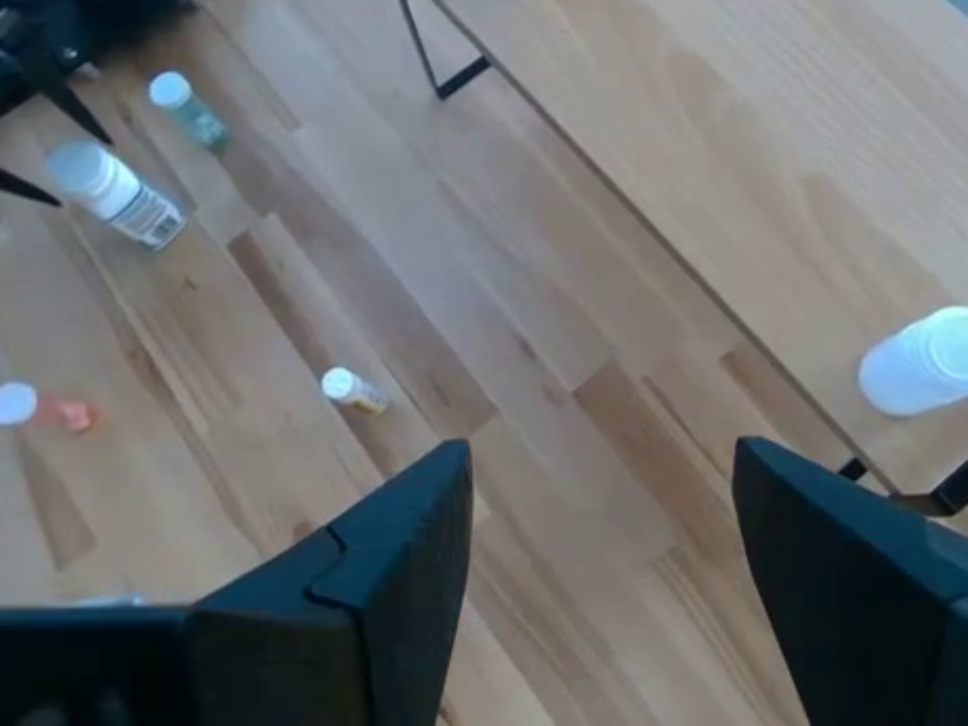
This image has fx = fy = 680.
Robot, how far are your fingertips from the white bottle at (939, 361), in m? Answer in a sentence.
From the fingertips, the distance to the white bottle at (939, 361) comes to 0.184 meters.
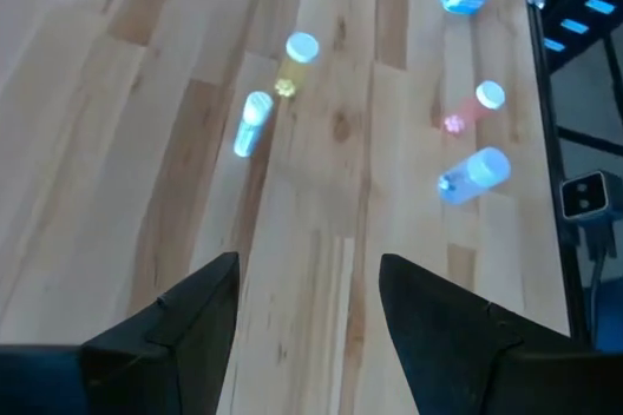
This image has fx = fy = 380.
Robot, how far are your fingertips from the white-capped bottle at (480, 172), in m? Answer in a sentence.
From the fingertips, the distance to the white-capped bottle at (480, 172) comes to 0.276 meters.
